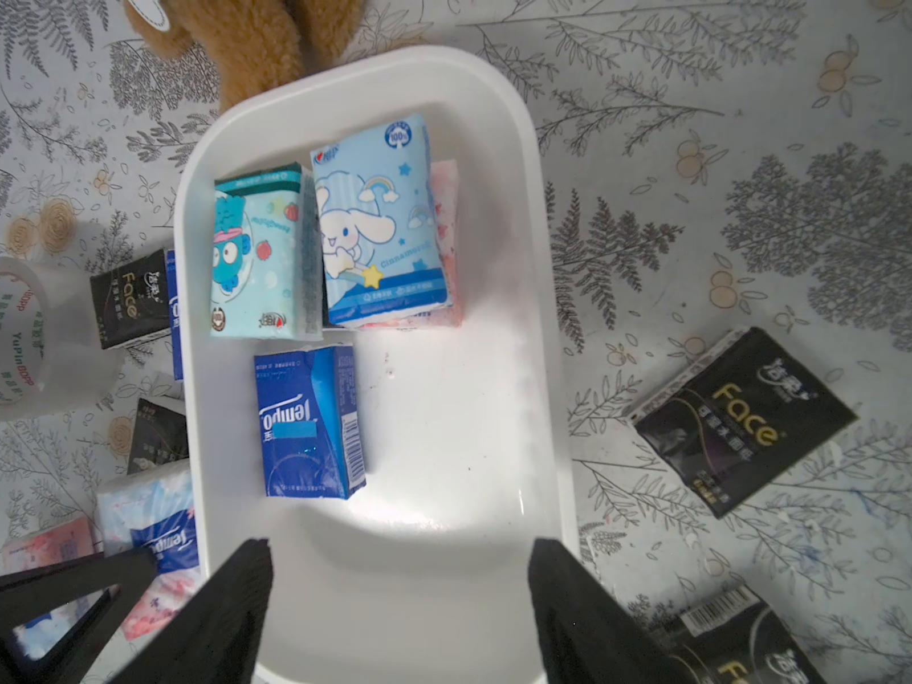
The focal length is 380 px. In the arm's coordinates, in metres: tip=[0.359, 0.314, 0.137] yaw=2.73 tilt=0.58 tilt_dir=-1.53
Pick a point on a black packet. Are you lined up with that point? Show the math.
Black packet: at (745, 411)
Going straight down, the gripper lands at: (461, 456)
Gap right in the picture ~ 0.118 m
Gap up in the picture ~ 0.029 m
Picture right, in the arm's axes = (cos(yaw), sin(yaw)) = (cos(2.73), sin(2.73)) = (-0.916, 0.400)
Picture up, in the arm's axes = (-sin(yaw), cos(yaw)) = (-0.400, -0.916)
Move = gap right * picture right + gap up * picture up = 0.118 * (-0.916, 0.400) + 0.029 * (-0.400, -0.916) = (-0.120, 0.021) m
Goal = tip + move = (0.359, 0.314) + (-0.120, 0.021) = (0.239, 0.335) m
Distance to move = sqrt((-0.120)**2 + 0.021**2) = 0.122 m
Lined up (within 0.02 m)? 0.122 >= 0.02, so no
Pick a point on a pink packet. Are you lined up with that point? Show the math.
Pink packet: at (448, 172)
Going straight down, the gripper lands at: (461, 456)
Gap right in the picture ~ -0.001 m
Gap up in the picture ~ 0.130 m
Picture right, in the arm's axes = (cos(yaw), sin(yaw)) = (cos(2.73), sin(2.73)) = (-0.916, 0.400)
Picture up, in the arm's axes = (-sin(yaw), cos(yaw)) = (-0.400, -0.916)
Move = gap right * picture right + gap up * picture up = -0.001 * (-0.916, 0.400) + 0.130 * (-0.400, -0.916) = (-0.051, -0.119) m
Goal = tip + move = (0.359, 0.314) + (-0.051, -0.119) = (0.308, 0.195) m
Distance to move = sqrt((-0.051)**2 + (-0.119)**2) = 0.129 m
Lined up (within 0.02 m)? 0.129 >= 0.02, so no
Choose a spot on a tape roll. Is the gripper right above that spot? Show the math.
Tape roll: at (19, 326)
Going straight down, the gripper lands at: (461, 456)
Gap right in the picture ~ -0.324 m
Gap up in the picture ~ 0.069 m
Picture right, in the arm's axes = (cos(yaw), sin(yaw)) = (cos(2.73), sin(2.73)) = (-0.916, 0.400)
Picture up, in the arm's axes = (-sin(yaw), cos(yaw)) = (-0.400, -0.916)
Move = gap right * picture right + gap up * picture up = -0.324 * (-0.916, 0.400) + 0.069 * (-0.400, -0.916) = (0.269, -0.193) m
Goal = tip + move = (0.359, 0.314) + (0.269, -0.193) = (0.628, 0.121) m
Distance to move = sqrt(0.269**2 + (-0.193)**2) = 0.331 m
Lined up (within 0.02 m)? 0.331 >= 0.02, so no
